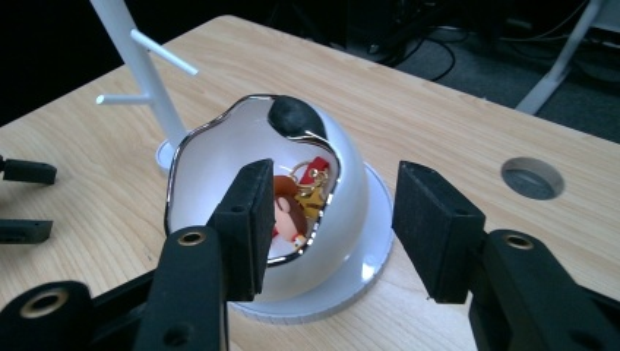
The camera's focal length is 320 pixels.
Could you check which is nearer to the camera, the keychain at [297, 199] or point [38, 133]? the keychain at [297, 199]
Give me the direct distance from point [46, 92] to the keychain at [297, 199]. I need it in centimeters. 79.4 cm
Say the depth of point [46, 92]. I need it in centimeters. 72.2 cm
